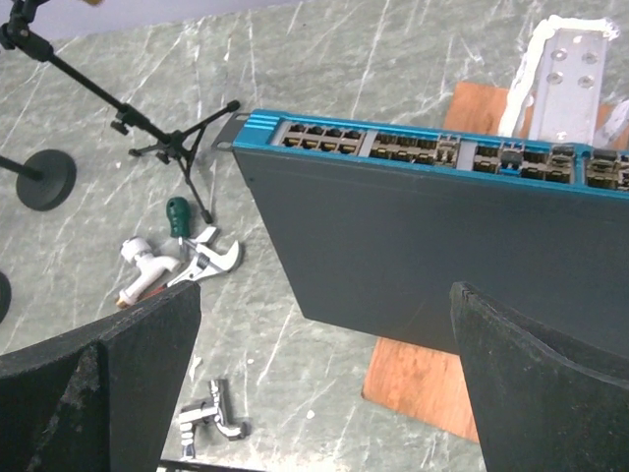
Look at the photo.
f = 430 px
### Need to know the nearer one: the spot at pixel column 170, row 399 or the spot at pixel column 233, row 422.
The spot at pixel column 170, row 399.

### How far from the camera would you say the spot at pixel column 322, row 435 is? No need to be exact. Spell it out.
Fifty-three centimetres.

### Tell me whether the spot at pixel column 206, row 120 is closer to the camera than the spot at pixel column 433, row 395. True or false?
False.

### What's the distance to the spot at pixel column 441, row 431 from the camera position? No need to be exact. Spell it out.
Forty-nine centimetres.

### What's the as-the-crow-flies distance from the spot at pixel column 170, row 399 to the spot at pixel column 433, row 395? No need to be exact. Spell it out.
Forty-three centimetres.

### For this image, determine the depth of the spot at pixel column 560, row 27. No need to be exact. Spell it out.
Twenty-nine centimetres.

